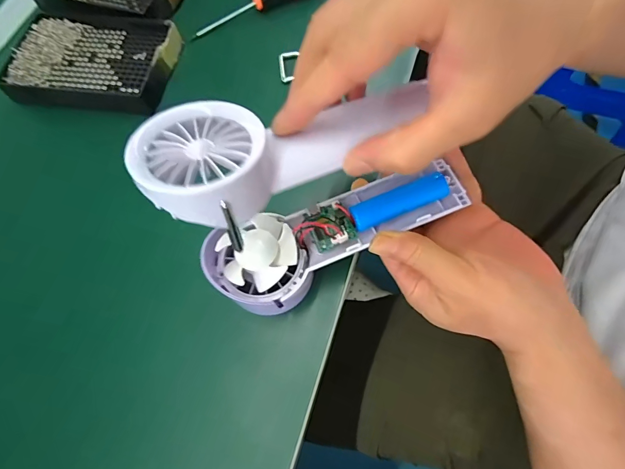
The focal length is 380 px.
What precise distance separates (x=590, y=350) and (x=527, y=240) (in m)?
0.078

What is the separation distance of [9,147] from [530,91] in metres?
0.403

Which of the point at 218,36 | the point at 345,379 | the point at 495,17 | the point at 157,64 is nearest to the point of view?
the point at 495,17

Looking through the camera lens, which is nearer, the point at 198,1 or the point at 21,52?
the point at 21,52

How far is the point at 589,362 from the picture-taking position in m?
0.240

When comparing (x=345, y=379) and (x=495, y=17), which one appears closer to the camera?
(x=495, y=17)

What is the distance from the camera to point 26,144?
345mm

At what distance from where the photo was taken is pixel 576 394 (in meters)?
0.235

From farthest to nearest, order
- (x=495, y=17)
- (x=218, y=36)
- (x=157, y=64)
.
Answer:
(x=218, y=36) > (x=157, y=64) > (x=495, y=17)

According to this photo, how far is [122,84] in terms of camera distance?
340 millimetres

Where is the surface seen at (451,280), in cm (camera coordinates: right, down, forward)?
(8.6, 2.8, 23.4)

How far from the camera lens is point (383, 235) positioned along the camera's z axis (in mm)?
240

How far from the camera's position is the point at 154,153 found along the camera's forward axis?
180 mm

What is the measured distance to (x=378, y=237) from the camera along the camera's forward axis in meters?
0.240

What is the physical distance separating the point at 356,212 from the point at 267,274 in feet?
0.231

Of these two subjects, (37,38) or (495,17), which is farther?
(37,38)

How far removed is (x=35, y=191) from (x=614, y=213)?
20.50 inches

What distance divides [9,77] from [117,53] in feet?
0.301

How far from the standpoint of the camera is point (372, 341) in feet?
1.629

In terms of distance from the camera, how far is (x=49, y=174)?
1.144 feet

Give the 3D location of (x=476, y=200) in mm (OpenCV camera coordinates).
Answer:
(119, -24, 273)

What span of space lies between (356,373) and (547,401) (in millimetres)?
264

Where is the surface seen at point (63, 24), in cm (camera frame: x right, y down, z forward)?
(-23.3, -19.7, 36.4)
